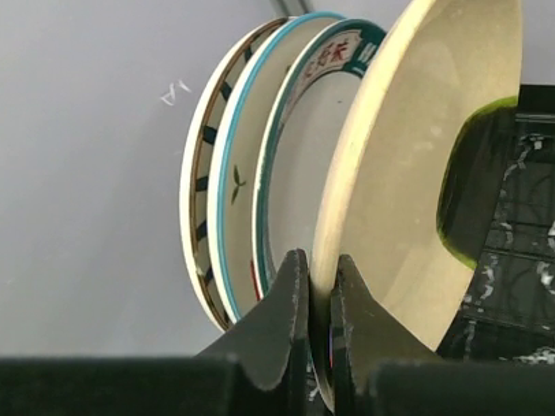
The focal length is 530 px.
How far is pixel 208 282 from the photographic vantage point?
10.39 inches

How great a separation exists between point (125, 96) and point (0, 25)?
104mm

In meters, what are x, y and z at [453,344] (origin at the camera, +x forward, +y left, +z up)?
(0.532, -0.180, -0.139)

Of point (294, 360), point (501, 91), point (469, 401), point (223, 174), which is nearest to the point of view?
point (469, 401)

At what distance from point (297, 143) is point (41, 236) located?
0.717 ft

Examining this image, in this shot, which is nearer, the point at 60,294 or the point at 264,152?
the point at 264,152

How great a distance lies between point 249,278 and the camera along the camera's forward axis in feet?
0.84

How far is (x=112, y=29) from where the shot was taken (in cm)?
41.5

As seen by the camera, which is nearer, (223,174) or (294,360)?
(294,360)

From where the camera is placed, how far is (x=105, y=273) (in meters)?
0.45

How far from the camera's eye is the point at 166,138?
475mm

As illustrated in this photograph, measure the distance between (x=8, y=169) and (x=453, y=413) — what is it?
0.39 m

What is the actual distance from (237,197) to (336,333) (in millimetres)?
157

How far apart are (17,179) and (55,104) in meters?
0.06

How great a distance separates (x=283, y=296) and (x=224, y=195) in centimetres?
13.5

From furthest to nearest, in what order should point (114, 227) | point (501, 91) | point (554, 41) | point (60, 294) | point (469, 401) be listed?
point (554, 41)
point (114, 227)
point (60, 294)
point (501, 91)
point (469, 401)

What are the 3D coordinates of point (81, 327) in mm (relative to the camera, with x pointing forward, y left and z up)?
(434, 152, -93)

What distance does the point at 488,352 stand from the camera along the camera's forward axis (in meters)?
0.51

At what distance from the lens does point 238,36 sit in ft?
1.75

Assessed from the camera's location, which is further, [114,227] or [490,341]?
[490,341]

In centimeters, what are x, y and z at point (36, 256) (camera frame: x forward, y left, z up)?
(39.4, 16.9, -3.4)

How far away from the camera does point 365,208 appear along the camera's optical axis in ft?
0.59

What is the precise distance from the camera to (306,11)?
0.59 m
